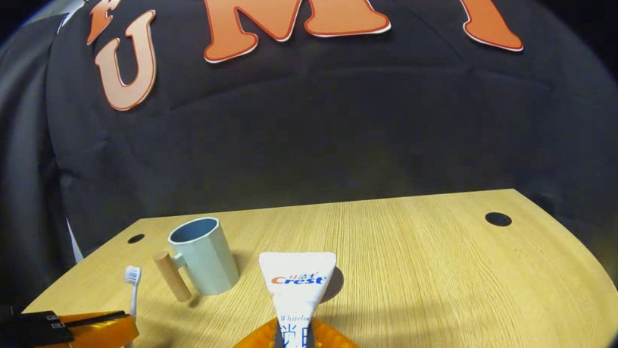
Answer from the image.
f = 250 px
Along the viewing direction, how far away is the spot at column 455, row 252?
The depth is 27.5 centimetres.
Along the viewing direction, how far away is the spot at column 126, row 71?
The depth is 46.2 centimetres.
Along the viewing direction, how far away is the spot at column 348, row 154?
The depth is 46.1 centimetres.
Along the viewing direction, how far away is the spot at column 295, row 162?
The depth is 48.9 centimetres.
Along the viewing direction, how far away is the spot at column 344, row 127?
The depth is 43.9 centimetres.
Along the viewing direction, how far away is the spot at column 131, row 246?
The depth is 46.7 centimetres.
